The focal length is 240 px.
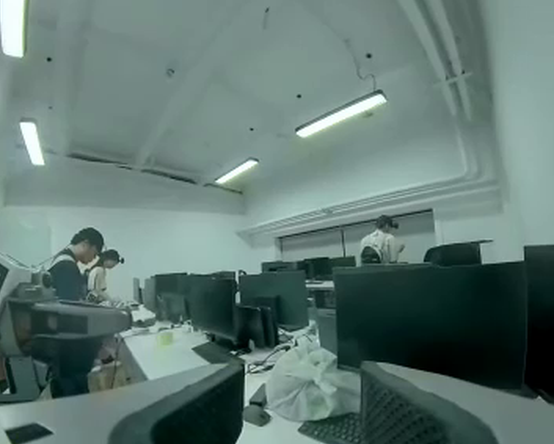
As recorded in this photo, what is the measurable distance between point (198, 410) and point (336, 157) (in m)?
4.371

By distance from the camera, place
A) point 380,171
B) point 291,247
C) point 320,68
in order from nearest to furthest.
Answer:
point 320,68, point 380,171, point 291,247

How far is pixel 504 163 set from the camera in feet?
6.852

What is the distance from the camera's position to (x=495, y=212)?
2459 millimetres

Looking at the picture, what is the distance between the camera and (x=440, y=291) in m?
0.494

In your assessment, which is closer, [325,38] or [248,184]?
[325,38]

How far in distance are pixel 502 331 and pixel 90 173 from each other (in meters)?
5.431

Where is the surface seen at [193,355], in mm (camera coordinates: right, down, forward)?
(-496, 753, 1217)

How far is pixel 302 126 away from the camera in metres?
2.906

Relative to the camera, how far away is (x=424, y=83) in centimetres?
253.5

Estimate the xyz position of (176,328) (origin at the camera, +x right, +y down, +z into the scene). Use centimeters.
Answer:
(-87.2, 88.4, 183.8)

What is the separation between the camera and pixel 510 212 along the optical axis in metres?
2.177

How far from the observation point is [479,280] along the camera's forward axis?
42.9 cm

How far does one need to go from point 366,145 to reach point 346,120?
0.542 metres

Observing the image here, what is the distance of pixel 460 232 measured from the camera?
278.1 cm

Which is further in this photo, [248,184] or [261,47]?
[248,184]

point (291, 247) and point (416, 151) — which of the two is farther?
point (291, 247)

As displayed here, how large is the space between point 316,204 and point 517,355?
4.112 metres

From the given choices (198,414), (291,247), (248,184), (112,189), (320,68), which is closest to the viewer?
(198,414)

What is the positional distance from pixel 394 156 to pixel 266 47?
234.5 centimetres

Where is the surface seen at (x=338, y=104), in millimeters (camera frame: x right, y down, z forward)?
(850, -1725, 3213)

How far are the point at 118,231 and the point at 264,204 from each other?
10.005 ft

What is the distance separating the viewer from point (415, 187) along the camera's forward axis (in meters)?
2.952
